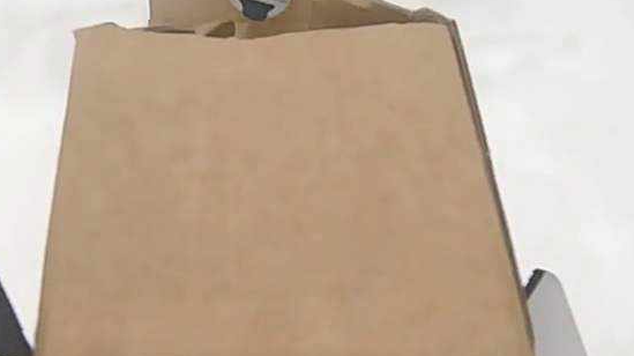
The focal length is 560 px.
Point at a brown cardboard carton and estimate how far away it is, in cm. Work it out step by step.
Position in the image: (281, 257)
Edge pixels: (52, 217), (496, 195)
Size in the image = √((496 - 52)² + (217 - 195)²) = 445 px
True size ≈ 8.0 cm
Distance = focal length × true size / size in the image = 560 × 8.0 / 445 = 10.1 cm
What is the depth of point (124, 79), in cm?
11.3
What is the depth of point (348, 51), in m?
0.12
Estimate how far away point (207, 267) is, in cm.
9.2
